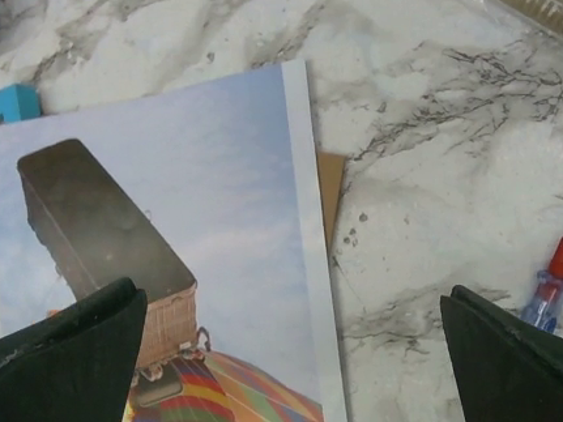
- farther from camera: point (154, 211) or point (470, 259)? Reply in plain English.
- Point (154, 211).
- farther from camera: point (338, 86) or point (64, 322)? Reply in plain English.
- Point (338, 86).
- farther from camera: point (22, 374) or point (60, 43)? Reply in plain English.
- Point (60, 43).
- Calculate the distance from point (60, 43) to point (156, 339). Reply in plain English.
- Approximately 10.3 inches.
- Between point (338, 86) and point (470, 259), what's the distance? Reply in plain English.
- They're about 5.6 inches apart.
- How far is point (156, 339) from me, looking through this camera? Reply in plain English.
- I'd say 15.8 inches.
